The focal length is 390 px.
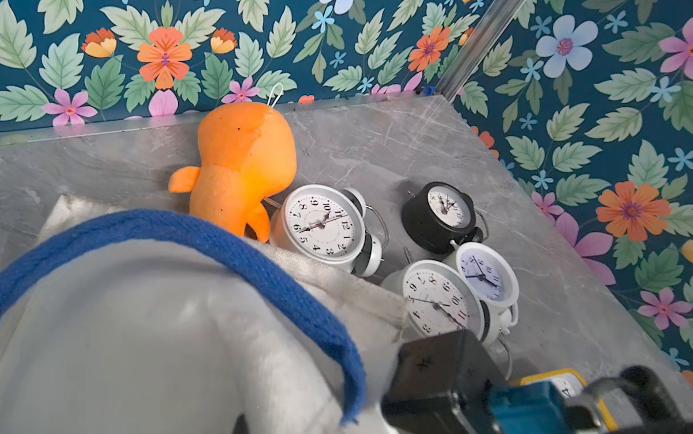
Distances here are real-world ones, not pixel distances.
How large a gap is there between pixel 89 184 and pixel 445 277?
1.396 feet

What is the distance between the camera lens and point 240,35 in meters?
0.497

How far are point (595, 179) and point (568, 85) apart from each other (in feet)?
0.470

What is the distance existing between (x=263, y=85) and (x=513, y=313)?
17.97 inches

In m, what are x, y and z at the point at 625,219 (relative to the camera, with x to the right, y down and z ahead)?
(0.402, 0.003, 0.668)

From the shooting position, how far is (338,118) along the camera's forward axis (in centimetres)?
66.4

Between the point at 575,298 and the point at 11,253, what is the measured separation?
722mm

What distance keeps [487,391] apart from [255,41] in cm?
50.4

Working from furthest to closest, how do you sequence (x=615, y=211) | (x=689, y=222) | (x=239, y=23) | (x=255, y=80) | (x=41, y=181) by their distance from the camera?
(x=615, y=211) → (x=689, y=222) → (x=255, y=80) → (x=239, y=23) → (x=41, y=181)

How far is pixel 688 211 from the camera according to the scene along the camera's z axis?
2.021 feet

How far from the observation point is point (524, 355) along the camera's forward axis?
53.5cm

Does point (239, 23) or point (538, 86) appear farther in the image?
point (538, 86)

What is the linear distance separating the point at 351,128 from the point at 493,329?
35.4 cm

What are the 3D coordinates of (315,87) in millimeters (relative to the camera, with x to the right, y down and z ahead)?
(-58, -202, 643)

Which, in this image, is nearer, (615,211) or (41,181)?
(41,181)

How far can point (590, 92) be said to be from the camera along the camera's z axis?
2.186 feet

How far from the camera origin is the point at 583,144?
0.687m

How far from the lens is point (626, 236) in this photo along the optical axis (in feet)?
2.202

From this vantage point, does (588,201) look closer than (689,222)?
No

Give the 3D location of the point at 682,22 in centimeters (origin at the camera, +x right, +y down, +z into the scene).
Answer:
(41.2, -23.1, 57.9)

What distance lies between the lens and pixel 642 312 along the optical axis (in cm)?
67.7

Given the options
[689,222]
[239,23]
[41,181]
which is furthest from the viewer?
[689,222]

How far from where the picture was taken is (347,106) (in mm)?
694
